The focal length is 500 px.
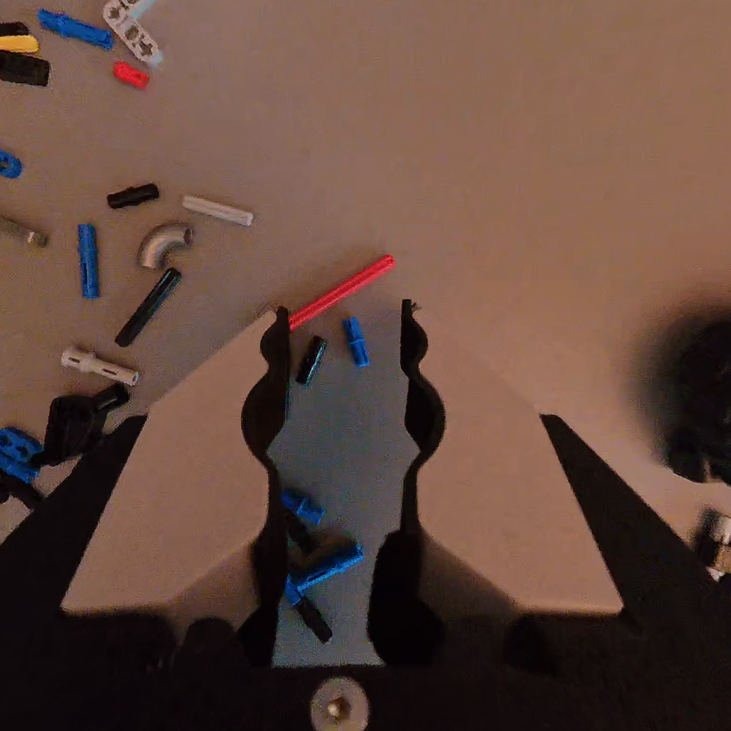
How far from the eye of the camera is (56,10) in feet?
0.54

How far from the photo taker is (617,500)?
3.11 inches

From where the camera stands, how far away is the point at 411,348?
4.86 inches

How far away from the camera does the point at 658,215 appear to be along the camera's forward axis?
0.528ft

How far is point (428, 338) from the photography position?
0.383ft

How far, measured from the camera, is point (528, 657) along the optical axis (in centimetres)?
6.5

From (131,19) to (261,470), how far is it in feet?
0.54

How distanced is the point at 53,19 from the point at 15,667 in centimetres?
19.1

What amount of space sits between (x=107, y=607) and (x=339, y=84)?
16.0 cm

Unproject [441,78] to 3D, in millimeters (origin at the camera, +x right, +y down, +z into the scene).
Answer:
(24, -92, 162)

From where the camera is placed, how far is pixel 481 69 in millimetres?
161

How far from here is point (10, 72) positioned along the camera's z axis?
16.2cm

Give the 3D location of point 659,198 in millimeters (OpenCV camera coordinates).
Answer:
(91, -52, 161)

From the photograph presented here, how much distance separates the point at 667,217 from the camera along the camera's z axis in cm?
16.1

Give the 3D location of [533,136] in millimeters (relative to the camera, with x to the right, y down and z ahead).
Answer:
(53, -73, 162)
